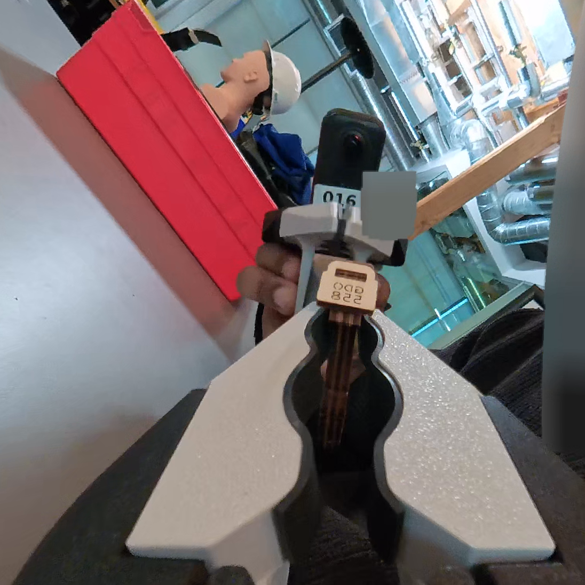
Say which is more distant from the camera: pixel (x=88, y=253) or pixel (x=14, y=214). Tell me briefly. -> pixel (x=88, y=253)
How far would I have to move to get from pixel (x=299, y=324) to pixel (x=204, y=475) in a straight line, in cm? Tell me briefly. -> roughly 5.3 centimeters
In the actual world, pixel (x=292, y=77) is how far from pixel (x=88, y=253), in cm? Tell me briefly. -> 181.4 centimeters
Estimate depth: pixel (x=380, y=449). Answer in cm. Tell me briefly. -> Estimated at 7.6 centimeters.
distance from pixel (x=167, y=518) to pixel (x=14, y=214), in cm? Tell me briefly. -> Estimated: 21.4 centimeters.
